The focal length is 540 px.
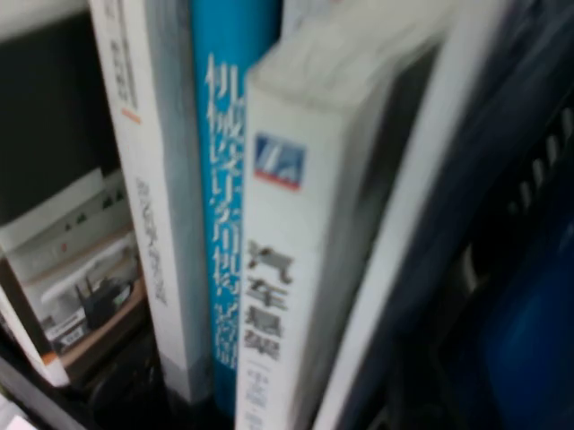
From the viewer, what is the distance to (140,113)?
0.401 ft

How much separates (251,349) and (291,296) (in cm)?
2.6

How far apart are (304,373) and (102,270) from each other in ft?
0.33

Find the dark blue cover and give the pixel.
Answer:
(435,202)

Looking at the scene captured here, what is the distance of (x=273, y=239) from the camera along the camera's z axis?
0.08 metres

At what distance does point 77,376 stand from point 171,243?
90 millimetres

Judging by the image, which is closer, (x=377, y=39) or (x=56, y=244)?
(x=377, y=39)

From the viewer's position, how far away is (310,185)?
0.220ft

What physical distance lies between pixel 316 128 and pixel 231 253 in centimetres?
10.1

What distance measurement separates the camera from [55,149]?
5.24 inches

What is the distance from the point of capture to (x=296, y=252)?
7.7 centimetres

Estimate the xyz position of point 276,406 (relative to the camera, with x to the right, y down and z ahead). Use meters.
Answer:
(-0.001, 0.040, 0.117)

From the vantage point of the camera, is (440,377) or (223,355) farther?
(223,355)

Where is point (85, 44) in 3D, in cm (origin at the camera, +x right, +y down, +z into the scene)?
(-4.3, -3.9, 12.1)

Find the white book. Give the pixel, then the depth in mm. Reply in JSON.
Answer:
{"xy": [287, 270], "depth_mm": 81}

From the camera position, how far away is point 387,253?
0.272 feet

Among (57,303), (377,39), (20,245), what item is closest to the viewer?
(377,39)

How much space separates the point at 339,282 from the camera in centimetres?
8.7

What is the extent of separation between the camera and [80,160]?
142 mm
